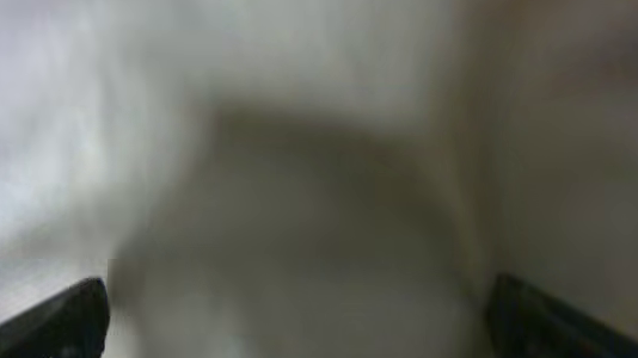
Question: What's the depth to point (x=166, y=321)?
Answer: Point (x=166, y=321) sits about 11.2 centimetres away.

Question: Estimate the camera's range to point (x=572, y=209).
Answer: I'd estimate 10.3 centimetres.

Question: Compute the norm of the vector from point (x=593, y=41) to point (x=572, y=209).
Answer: Straight line: 4.4 centimetres.

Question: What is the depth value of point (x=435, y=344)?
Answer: Somewhere near 10.5 centimetres.

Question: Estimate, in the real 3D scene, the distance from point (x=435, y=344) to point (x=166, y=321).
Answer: Looks like 7.5 centimetres.

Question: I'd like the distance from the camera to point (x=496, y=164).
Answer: Depth: 10.5 centimetres.

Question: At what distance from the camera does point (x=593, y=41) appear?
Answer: Point (x=593, y=41) sits about 10.4 centimetres away.

